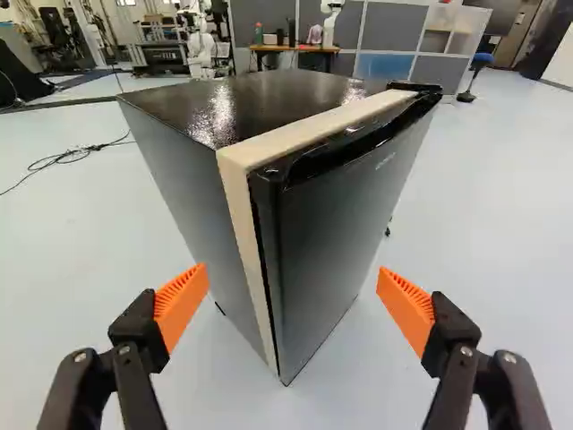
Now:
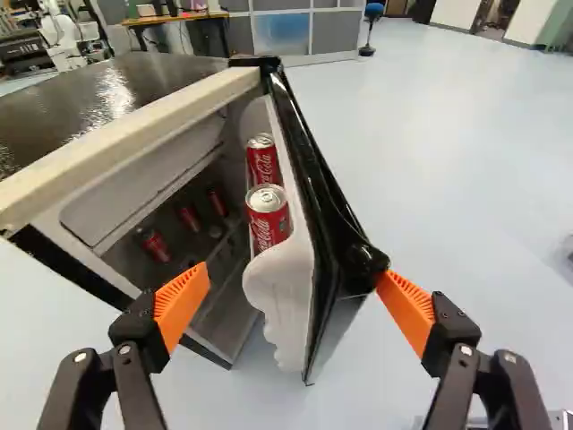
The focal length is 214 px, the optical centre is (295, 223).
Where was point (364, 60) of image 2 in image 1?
[461, 106]
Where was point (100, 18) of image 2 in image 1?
[232, 40]
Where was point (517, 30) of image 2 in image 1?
out of view
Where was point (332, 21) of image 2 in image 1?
[436, 66]
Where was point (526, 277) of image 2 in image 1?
out of view
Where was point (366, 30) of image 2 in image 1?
[470, 77]
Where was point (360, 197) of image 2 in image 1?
[443, 242]
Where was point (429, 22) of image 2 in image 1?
[539, 79]
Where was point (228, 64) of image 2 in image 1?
[387, 87]
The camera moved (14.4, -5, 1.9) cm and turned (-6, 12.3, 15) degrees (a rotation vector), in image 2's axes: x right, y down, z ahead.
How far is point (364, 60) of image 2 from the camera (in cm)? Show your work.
Match in image 1: (461, 106)
Lens distortion: small
Without the rotation = (461, 106) rotated by (6, -12.3, -15) degrees = (371, 59)
Parallax in x = 371 − 364 = 7 px, too small to triangulate
Estimated depth ≈ 360.5 cm
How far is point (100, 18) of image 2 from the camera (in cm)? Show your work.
Match in image 1: (232, 40)
Lens distortion: too large to triangulate
Estimated depth ≈ 213.1 cm
